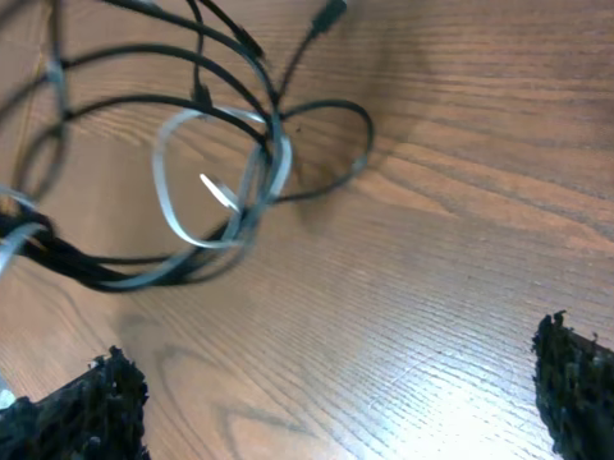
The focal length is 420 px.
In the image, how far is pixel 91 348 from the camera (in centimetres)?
54.4

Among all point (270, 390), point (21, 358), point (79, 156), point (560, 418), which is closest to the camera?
point (560, 418)

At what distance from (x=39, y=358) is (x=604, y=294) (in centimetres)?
73.5

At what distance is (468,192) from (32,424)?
24.0 cm

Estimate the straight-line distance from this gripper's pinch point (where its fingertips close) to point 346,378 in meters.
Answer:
0.214

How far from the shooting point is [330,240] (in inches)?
12.45

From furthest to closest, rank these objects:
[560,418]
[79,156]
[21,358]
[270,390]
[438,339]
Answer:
1. [21,358]
2. [79,156]
3. [270,390]
4. [438,339]
5. [560,418]

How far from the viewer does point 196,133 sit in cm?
44.2

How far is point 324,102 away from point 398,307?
0.172m

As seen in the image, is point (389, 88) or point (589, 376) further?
point (389, 88)

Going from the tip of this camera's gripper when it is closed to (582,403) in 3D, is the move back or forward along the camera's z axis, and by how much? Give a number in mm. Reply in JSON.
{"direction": "back", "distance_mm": 27}

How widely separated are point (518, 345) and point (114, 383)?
0.694ft

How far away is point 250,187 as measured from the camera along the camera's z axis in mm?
380

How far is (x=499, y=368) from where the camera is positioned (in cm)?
23.1

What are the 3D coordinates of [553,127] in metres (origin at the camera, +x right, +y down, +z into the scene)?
(0.138, -0.058, 0.225)

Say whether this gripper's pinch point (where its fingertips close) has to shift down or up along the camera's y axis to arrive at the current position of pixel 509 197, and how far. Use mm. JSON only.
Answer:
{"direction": "up", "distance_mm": 53}

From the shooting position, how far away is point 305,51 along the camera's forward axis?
35.4cm

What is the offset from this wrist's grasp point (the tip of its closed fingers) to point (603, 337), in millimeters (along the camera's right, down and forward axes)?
(145, 20, 107)

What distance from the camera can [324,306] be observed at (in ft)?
1.030

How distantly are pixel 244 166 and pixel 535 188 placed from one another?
247mm

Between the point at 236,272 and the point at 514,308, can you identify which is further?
the point at 236,272

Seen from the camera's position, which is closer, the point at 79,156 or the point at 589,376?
the point at 589,376

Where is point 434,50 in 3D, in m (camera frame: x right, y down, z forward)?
(0.087, -0.122, 0.277)

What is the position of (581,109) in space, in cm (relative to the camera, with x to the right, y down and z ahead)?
(14.9, -6.6, 21.7)

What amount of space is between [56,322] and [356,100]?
0.559 m

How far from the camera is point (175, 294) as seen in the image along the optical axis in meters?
0.436

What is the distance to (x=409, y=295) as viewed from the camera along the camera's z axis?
27.1cm
